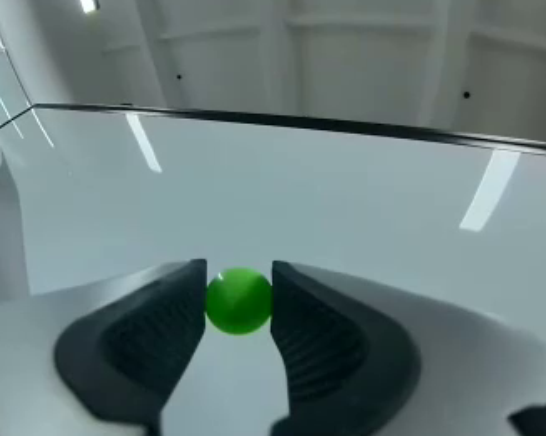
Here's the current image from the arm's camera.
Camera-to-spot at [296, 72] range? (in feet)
7.5 feet.
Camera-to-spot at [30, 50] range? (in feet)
5.8 feet.
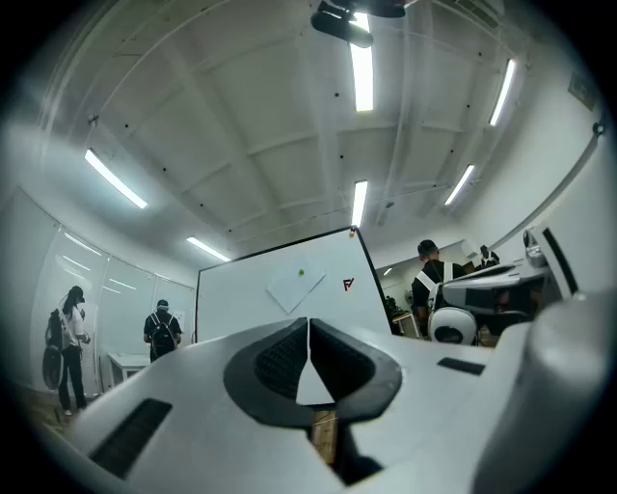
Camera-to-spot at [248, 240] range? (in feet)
14.0 feet.
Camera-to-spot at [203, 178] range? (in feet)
7.8 feet.
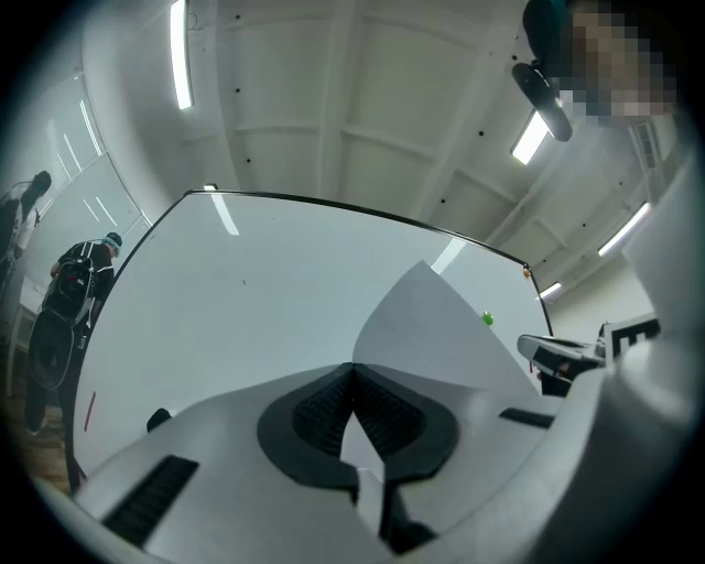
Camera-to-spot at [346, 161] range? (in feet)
7.0 feet.
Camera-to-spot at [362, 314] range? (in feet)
0.8 feet.
